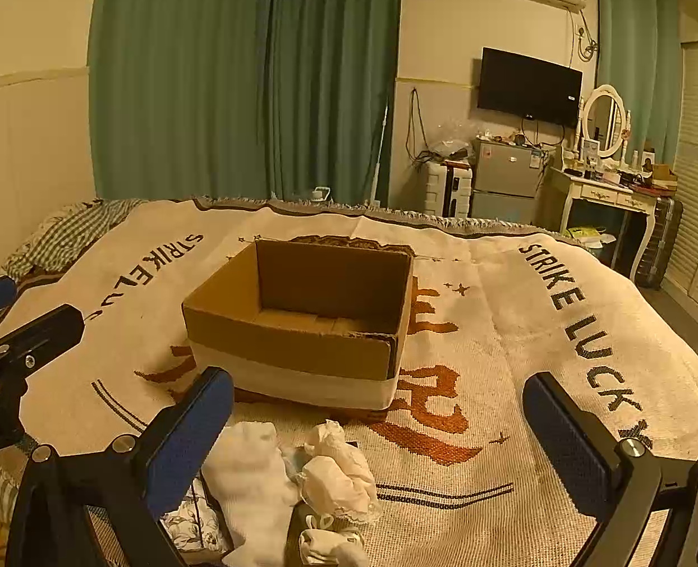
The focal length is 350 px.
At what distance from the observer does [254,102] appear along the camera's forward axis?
2.036 m

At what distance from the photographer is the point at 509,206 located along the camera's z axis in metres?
1.863

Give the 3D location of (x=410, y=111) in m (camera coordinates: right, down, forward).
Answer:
(0.388, -1.133, 2.054)

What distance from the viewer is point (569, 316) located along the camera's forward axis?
0.384 meters

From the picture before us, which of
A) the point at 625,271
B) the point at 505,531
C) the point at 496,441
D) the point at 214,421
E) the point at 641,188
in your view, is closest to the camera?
the point at 214,421

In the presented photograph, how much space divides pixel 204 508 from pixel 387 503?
0.150m

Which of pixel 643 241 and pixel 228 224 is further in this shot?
pixel 643 241

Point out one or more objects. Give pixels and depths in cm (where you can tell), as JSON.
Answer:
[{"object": "beige blanket", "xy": [522, 342], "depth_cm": 40.0}, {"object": "mirror", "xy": [605, 118]}, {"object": "white sock", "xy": [251, 488], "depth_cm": 20.8}, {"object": "small fridge", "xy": [504, 174], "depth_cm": 178.1}, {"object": "floral tissue pack", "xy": [191, 521], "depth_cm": 18.7}]

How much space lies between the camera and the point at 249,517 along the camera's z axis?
0.639 ft

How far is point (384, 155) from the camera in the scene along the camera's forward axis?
2.228 m

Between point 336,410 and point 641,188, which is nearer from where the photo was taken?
point 336,410

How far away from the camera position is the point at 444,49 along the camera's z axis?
1.813 meters

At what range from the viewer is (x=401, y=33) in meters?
1.829

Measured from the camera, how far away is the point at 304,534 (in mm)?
194

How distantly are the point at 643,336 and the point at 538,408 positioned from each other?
365 millimetres

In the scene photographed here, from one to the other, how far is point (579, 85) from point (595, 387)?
234.0 centimetres

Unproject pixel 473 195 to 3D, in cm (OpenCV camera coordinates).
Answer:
(71.5, -51.0, 186.8)

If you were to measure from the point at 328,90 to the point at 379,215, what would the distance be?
175.3 cm
